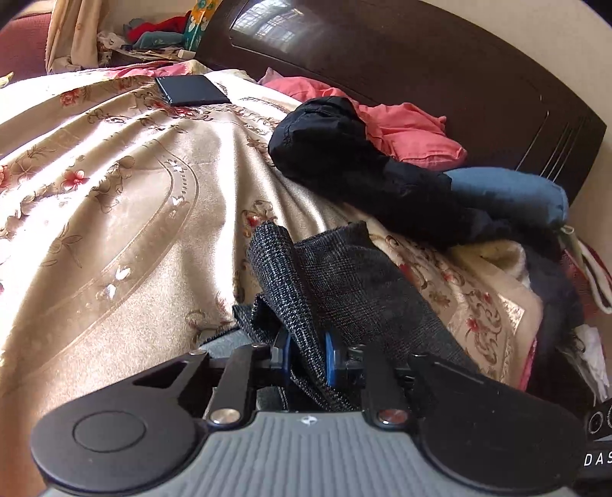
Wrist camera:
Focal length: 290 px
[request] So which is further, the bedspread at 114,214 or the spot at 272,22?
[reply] The spot at 272,22 is further away.
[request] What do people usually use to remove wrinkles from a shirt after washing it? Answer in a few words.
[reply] A clothes iron
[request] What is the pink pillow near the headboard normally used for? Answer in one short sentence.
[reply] It is used to support a person's head while they rest or sleep.
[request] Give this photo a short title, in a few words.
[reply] Gripper over a cluttered bed
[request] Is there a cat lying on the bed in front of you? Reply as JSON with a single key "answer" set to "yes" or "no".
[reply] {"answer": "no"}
